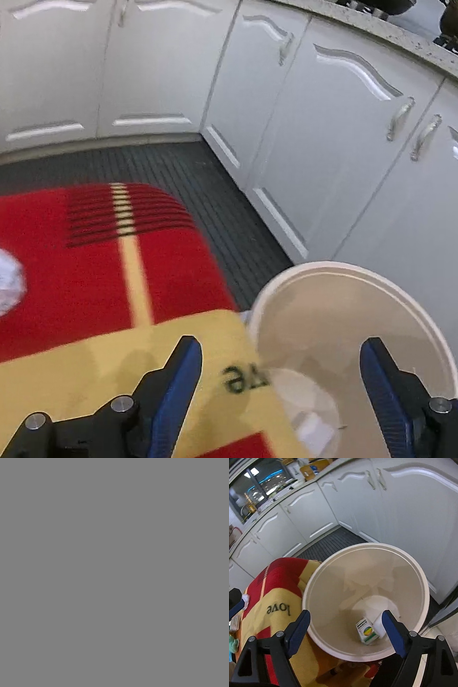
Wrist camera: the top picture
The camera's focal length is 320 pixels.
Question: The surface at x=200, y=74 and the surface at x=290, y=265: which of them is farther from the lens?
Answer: the surface at x=200, y=74

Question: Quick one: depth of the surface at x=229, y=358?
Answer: 7.0 inches

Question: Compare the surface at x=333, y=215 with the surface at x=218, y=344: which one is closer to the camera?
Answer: the surface at x=218, y=344

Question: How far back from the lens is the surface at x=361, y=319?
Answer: 15.6 inches

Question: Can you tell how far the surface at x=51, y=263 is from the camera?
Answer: 7.8 inches

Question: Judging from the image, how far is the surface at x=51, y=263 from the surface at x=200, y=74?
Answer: 46.5 inches

